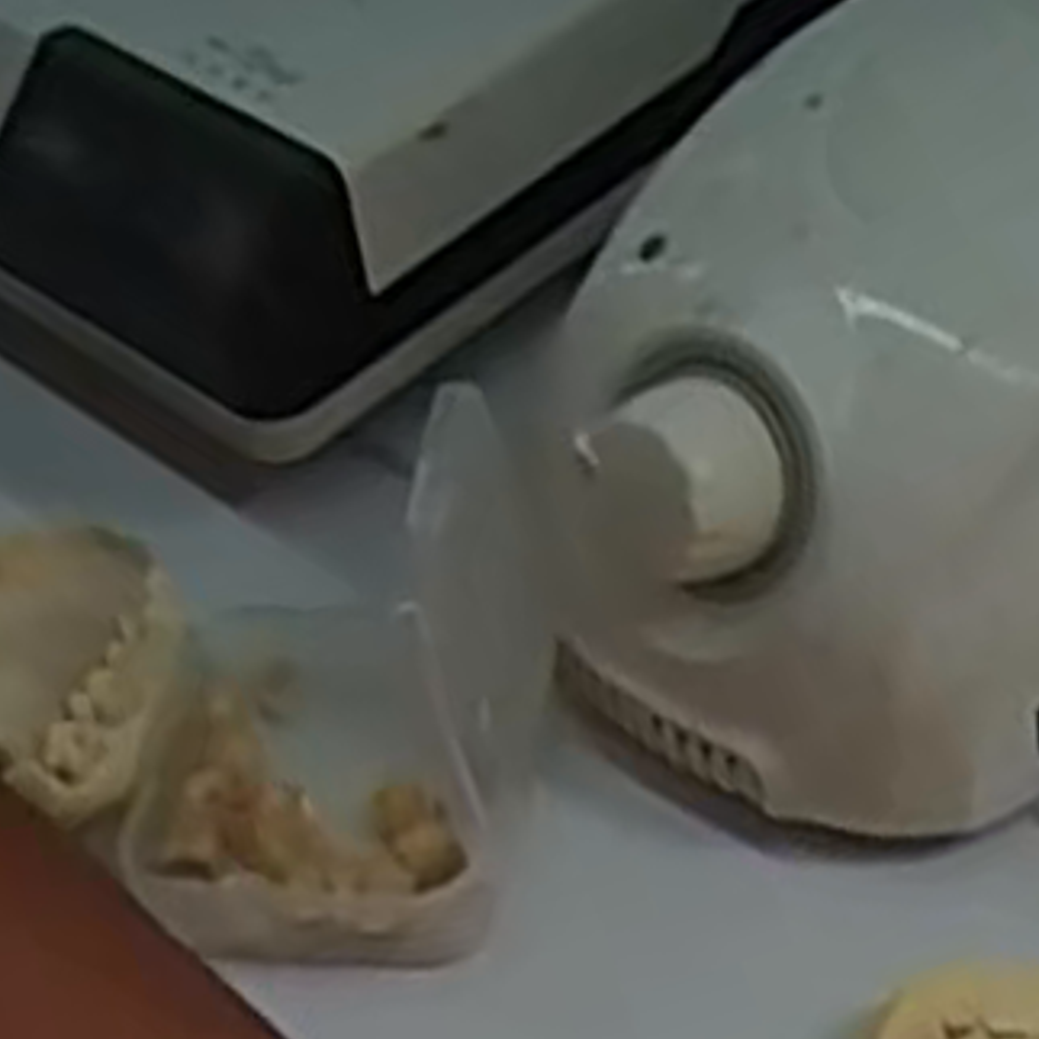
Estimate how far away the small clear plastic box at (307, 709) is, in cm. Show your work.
Endpoints: (449, 383), (287, 959)
True size ≈ 8.6 cm
Size in pixels = √((449 − 287)² + (959 − 383)²) = 598 px
Focal length ≈ 2340 px
Depth = focal length × true size / size in pixels = 2340 × 8.6 / 598 = 33.7 cm
